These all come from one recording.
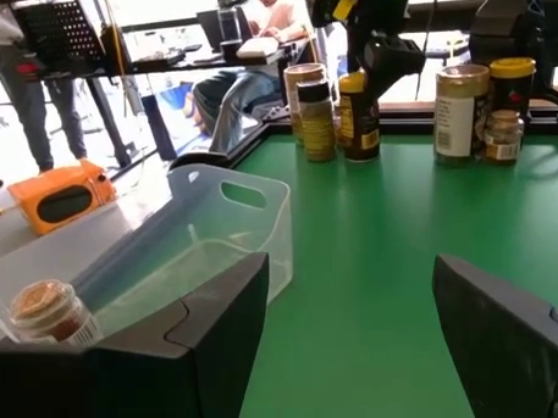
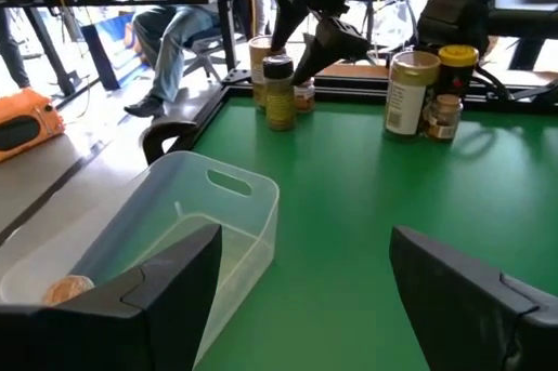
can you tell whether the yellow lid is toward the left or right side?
right
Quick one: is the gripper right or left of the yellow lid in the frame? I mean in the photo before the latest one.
left
